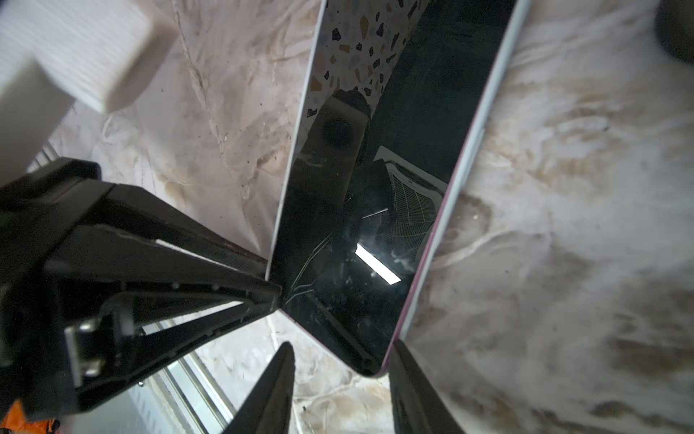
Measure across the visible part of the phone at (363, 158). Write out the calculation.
Physical span ~ 7.2 cm
Opposite edges: (295, 134), (459, 192)
Span in pixels = sqrt((459 - 295)**2 + (192 - 134)**2) = 174 px
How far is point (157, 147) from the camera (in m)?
0.194
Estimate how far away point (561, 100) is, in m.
0.074
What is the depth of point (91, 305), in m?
0.077
